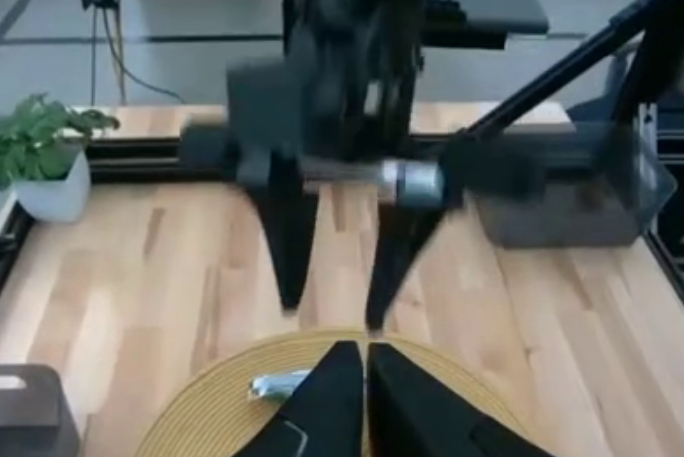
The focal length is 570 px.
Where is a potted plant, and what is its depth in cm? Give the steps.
Location: (30, 140)
Opposite edges: (18, 201), (58, 103)
Size in pixels = sqrt((58 - 18)**2 + (201 - 103)**2) = 106 px
True size ~ 11.7 cm
Depth = focal length * true size / size in pixels = 570 * 11.7 / 106 = 62.9 cm
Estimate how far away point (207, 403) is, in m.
0.513
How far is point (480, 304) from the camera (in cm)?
59.6
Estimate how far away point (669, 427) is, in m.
0.501
